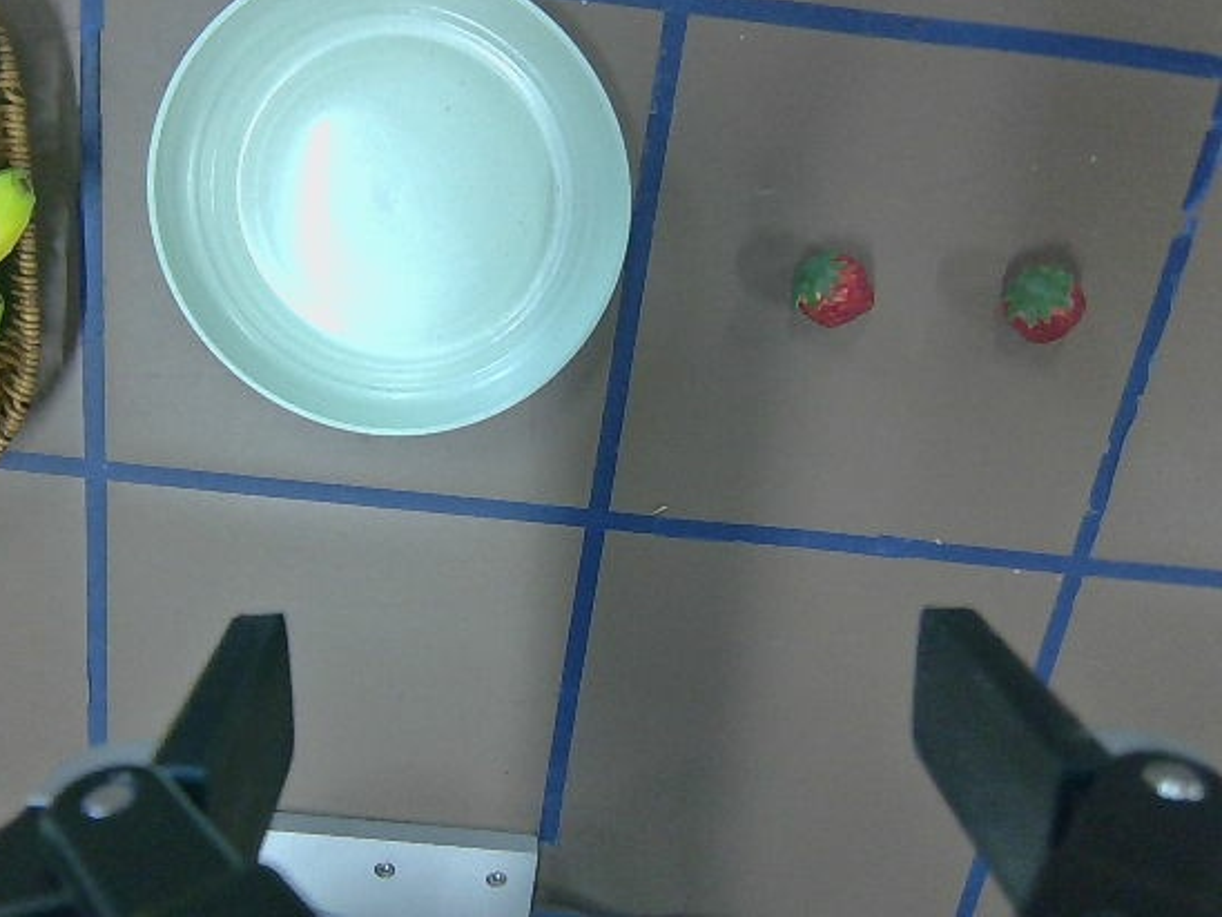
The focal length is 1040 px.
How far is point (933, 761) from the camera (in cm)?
13.8
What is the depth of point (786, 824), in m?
0.562
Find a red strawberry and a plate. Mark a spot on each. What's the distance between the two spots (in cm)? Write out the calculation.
Red strawberry: pixel (832, 286), depth: about 43.7 cm
Plate: pixel (391, 190), depth: about 44.2 cm
Difference across the image: about 19.0 cm
Depth difference = 44.2 - 43.7 = 0.5 cm
Straight-line distance = sqrt(difference across the image^2 + depth difference^2) = sqrt(19.0^2 + 0.5^2) = 19.0 cm
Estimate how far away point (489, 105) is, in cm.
43.1
